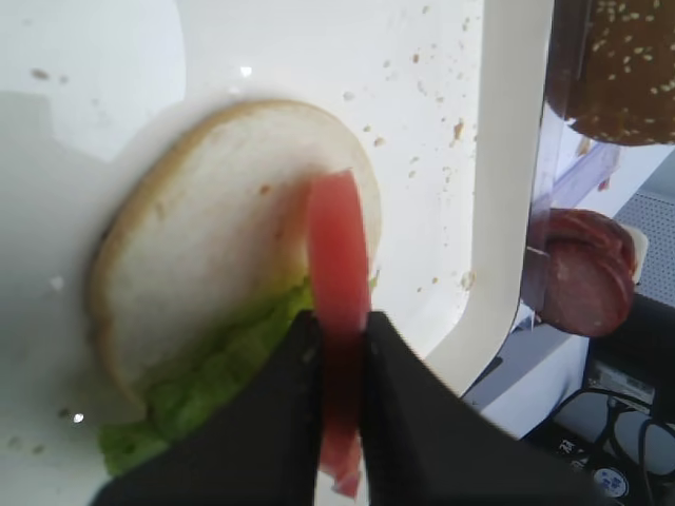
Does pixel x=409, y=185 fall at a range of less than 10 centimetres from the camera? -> No.
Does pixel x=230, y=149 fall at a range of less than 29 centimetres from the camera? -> Yes.
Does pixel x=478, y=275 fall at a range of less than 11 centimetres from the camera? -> No.
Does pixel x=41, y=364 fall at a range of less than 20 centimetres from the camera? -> Yes.
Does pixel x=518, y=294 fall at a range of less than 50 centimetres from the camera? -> Yes.
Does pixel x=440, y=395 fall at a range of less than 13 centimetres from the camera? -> Yes.
